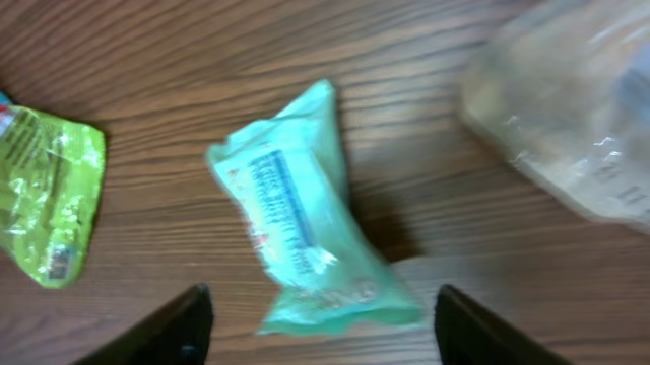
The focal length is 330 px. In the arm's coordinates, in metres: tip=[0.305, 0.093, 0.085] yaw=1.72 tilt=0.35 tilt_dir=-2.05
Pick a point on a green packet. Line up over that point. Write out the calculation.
Green packet: pixel (53, 147)
Where the gripper would land: (358, 233)
Gap right in the image ~ -0.222 m
Gap up in the image ~ 0.026 m
Image right, in the arm's axes = (cos(yaw), sin(yaw)) = (cos(1.72), sin(1.72)) = (-0.149, 0.989)
Image up, in the arm's axes = (-sin(yaw), cos(yaw)) = (-0.989, -0.149)
Move = gap right * image right + gap up * image up = -0.222 * (-0.149, 0.989) + 0.026 * (-0.989, -0.149) = (0.007, -0.223) m
Goal = tip + move = (0.305, 0.093) + (0.007, -0.223) = (0.312, -0.130) m
Length of the move = sqrt(0.007**2 + (-0.223)**2) = 0.223 m
Lined up before moving (within 0.02 m)? 0.223 >= 0.02, so no
